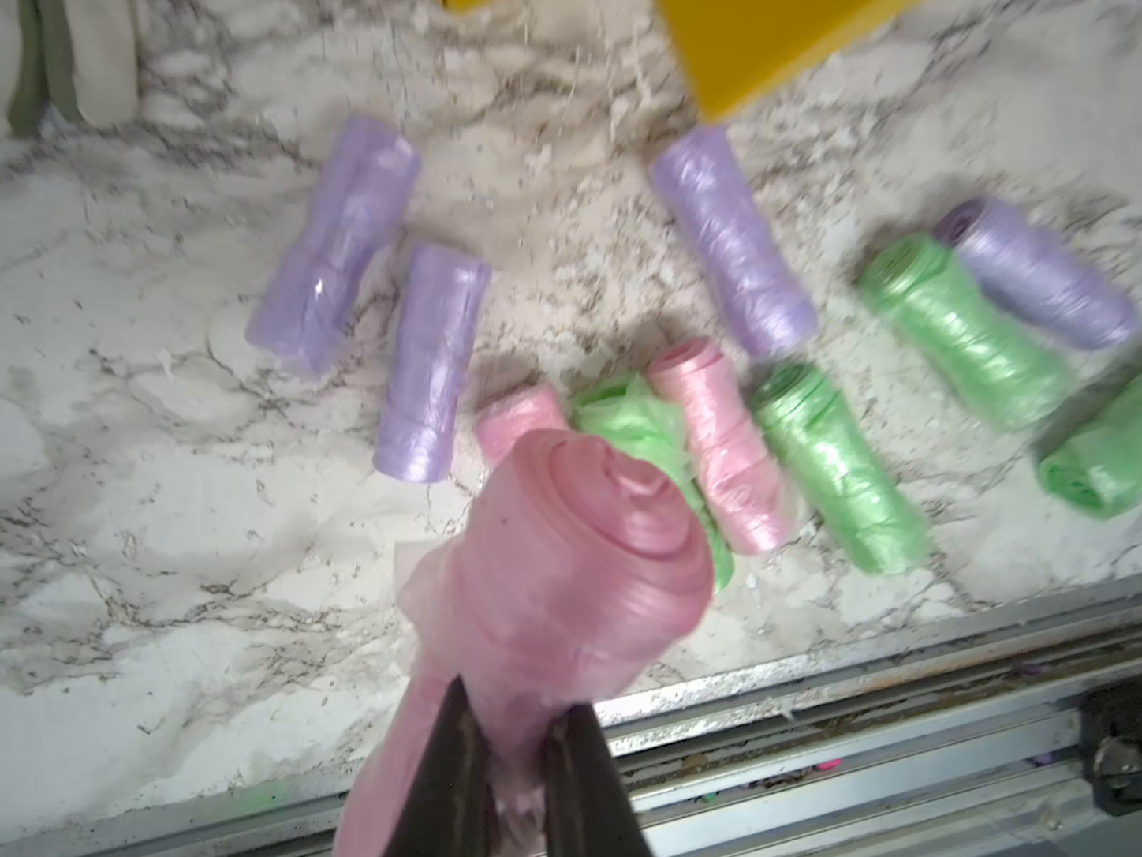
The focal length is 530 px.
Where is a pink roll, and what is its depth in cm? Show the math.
Location: (748, 493)
Edges: (676, 346), (775, 548)
Size in the image = sqrt((775 - 676)**2 + (548 - 346)**2) = 225 px
Physical size ~ 10.0 cm
Distance = focal length * physical size / size in the image = 530 * 10.0 / 225 = 23.6 cm
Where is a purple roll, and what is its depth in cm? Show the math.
Location: (763, 302)
Edges: (680, 139), (787, 352)
Size in the image = sqrt((787 - 680)**2 + (352 - 139)**2) = 238 px
Physical size ~ 10.3 cm
Distance = focal length * physical size / size in the image = 530 * 10.3 / 238 = 22.9 cm
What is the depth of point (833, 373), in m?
0.284
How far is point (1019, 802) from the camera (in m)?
0.314
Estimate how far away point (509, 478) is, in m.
0.079
